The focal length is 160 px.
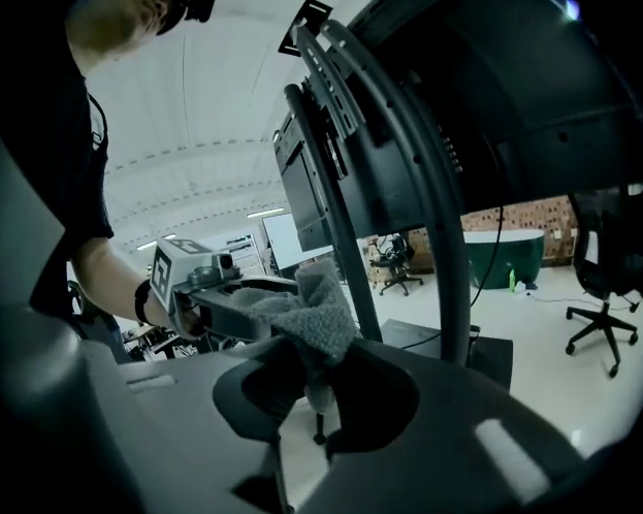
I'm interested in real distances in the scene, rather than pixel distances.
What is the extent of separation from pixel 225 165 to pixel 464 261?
3.287 metres

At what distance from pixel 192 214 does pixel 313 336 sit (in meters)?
4.978

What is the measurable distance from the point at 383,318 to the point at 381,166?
1.925 m

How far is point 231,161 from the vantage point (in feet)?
7.372

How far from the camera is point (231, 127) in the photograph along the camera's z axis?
1.562 metres

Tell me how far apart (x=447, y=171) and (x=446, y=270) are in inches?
5.16

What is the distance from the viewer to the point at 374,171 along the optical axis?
0.317 meters

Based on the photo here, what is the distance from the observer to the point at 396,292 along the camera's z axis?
2252mm

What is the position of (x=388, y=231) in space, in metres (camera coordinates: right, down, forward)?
(0.157, -0.059, 0.346)

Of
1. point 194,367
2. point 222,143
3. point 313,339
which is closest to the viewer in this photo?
point 194,367

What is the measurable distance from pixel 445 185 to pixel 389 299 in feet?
7.531

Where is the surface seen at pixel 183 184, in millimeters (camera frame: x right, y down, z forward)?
(-2569, -1346, 2165)

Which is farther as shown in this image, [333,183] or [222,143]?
[222,143]

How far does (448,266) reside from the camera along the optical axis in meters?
0.176

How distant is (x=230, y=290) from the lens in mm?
165

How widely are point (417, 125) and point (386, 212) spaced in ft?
0.650

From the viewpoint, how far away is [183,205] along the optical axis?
2.621 m

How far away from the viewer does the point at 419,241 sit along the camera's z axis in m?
2.368

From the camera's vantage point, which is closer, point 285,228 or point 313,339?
point 313,339

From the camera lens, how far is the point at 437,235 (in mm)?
178

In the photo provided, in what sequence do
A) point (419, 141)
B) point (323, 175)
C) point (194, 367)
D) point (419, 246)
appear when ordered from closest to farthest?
point (194, 367), point (419, 141), point (323, 175), point (419, 246)

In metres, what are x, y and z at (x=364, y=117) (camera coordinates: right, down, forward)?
(0.094, -0.301, 0.261)
